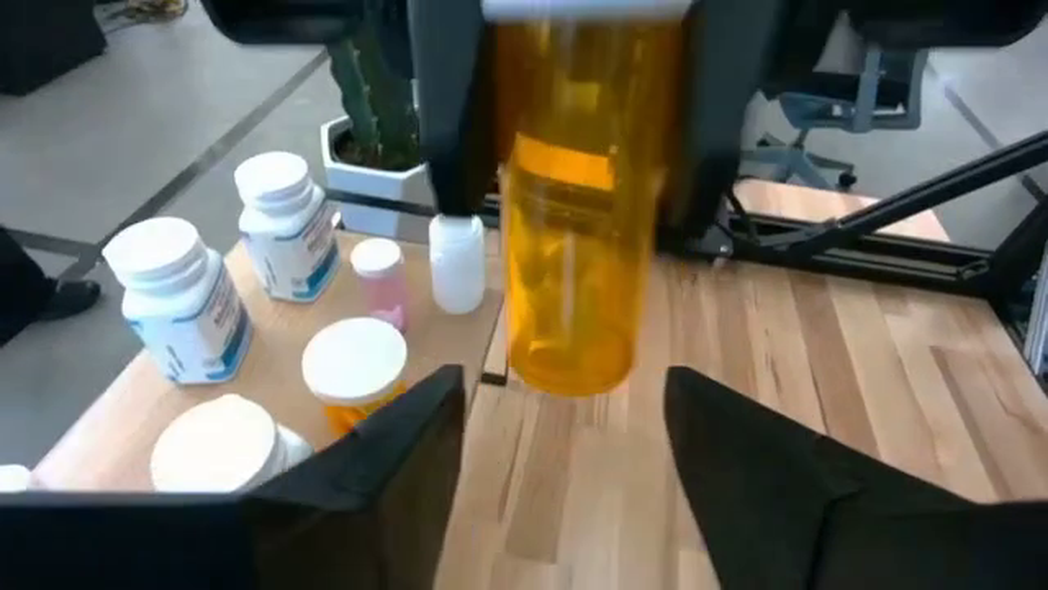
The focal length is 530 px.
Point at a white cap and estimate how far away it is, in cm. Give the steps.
Position in the image: (354, 358)
Edges: (302, 362), (405, 362)
Size in pixels = 405 - 302 = 103 px
Real size ≈ 4.5 cm
Distance from the camera = focal length * real size / size in pixels = 530 * 4.5 / 103 = 23.2 cm
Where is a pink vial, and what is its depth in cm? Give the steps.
Position in the image: (377, 259)
Edges: (363, 287), (405, 283)
Size in pixels = sqrt((405 - 363)^2 + (287 - 283)^2) = 42 px
Real size ≈ 2.4 cm
Distance from the camera = focal length * real size / size in pixels = 530 * 2.4 / 42 = 30.3 cm
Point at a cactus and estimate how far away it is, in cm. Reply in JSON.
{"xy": [380, 146], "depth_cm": 49.5}
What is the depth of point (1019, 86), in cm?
318.0
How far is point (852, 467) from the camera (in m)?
0.065
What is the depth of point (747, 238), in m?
0.621
